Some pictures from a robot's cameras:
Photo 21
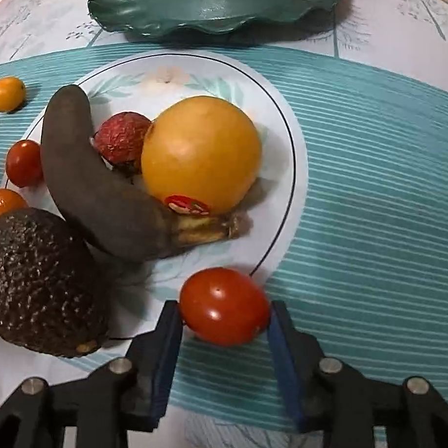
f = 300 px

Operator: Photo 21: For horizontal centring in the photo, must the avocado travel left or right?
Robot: Right.
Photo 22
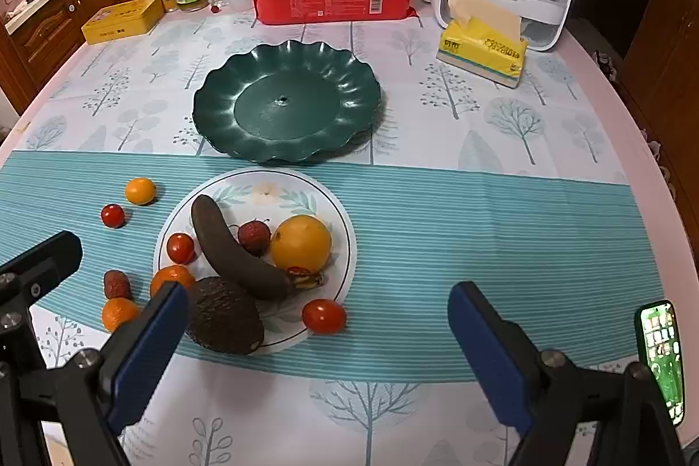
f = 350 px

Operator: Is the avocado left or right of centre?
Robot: Left.
